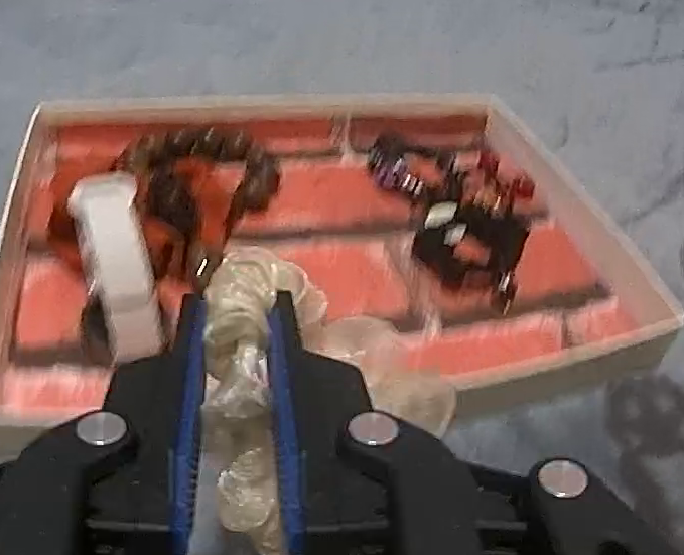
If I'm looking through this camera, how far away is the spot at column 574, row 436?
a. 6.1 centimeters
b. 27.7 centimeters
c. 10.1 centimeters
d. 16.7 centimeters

b.

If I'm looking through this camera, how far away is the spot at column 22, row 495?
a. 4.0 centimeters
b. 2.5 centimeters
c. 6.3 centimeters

c.

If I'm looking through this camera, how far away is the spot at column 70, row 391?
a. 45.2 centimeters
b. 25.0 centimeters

b.

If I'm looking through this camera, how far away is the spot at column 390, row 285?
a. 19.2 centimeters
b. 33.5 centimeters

b.

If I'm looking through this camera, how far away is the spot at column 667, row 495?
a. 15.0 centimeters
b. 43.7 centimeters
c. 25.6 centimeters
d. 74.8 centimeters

c.

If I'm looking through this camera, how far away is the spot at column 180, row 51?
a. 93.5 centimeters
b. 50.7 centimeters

b.

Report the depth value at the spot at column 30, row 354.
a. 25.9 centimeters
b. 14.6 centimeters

a.

